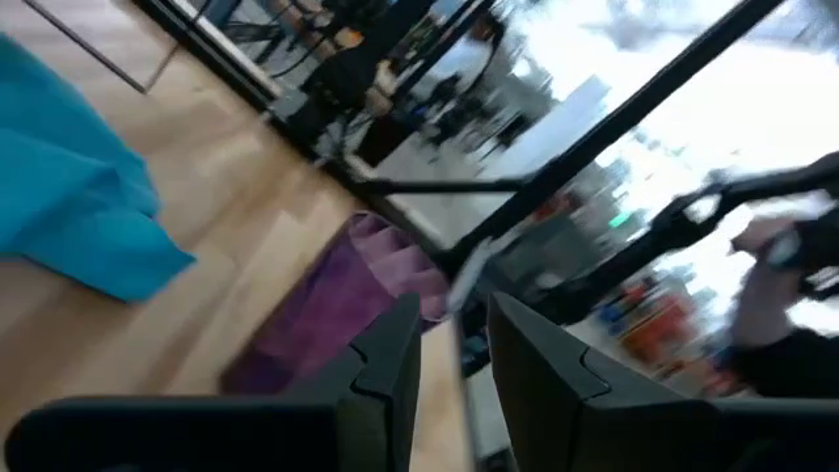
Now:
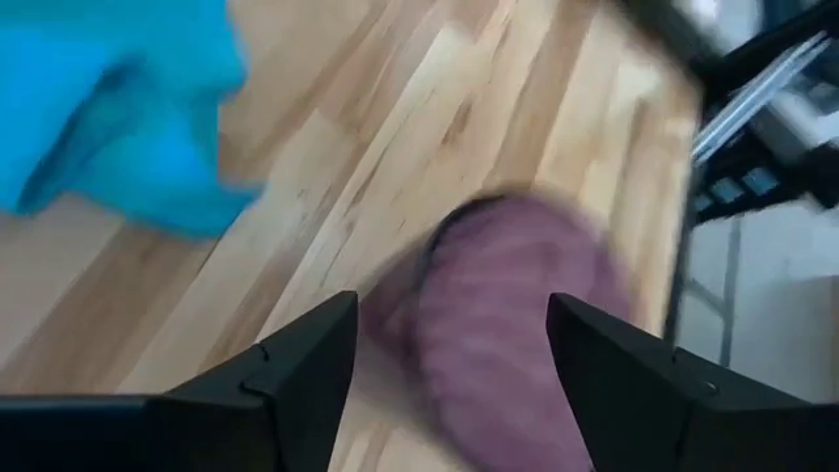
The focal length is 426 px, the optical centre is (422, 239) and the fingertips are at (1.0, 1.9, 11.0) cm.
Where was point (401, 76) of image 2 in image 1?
[260, 235]
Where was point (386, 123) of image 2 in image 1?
[254, 258]
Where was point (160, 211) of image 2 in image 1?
[110, 271]
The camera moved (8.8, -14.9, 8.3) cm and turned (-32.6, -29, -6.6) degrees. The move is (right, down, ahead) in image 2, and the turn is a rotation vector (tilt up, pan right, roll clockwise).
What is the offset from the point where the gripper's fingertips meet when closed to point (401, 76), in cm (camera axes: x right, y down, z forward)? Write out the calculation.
In image 1: (260, 235)
Lens distortion: small
Corrected for the turn = (260, 235) rotated by (32.6, 29, 6.6) degrees = (498, -44)
Shift in y = -44 - 76 = -120 px
Pixels from centre = -44 - 239 = -283 px
Depth = (focal length * move down - pixels from centre * move ahead) / shift = (426 * (-14.9) - (-283) * 8.3) / (-120) = (-6347.4 - (-2348.9)) / (-120) = -3998.5 / (-120) = 33.3 cm
Right of the camera = (x - centre x) * depth / focal length = (401 - 422) * 33.3 / 426 = -1.6 cm
Down from the camera = (y - centre y) * depth / focal length = (76 - 239) * 33.3 / 426 = -12.7 cm
Offset = (right, down, depth) - fingertips = (-1.6, -12.7, 33.3) - (1.0, 1.9, 11.0) = (-2.6, -14.6, 22.3) cm
Between the fingers? no
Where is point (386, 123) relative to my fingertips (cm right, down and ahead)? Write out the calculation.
In image 1: (254, 258)
Lens distortion: small
Corrected for the turn = (254, 258) rotated by (32.6, 29, 6.6) degrees = (490, -14)
Shift in y = -14 - 123 = -137 px
Pixels from centre = -14 - 239 = -253 px
Depth = (focal length * move down - pixels from centre * move ahead) / shift = (426 * (-14.9) - (-253) * 8.3) / (-137) = (-6347.4 - (-2099.9)) / (-137) = -4247.5 / (-137) = 31.0 cm
Right of the camera = (x - centre x) * depth / focal length = (386 - 422) * 31.0 / 426 = -2.6 cm
Down from the camera = (y - centre y) * depth / focal length = (123 - 239) * 31.0 / 426 = -8.4 cm
Offset = (right, down, depth) - fingertips = (-2.6, -8.4, 31.0) - (1.0, 1.9, 11.0) = (-3.6, -10.3, 20.0) cm
Between the fingers? no
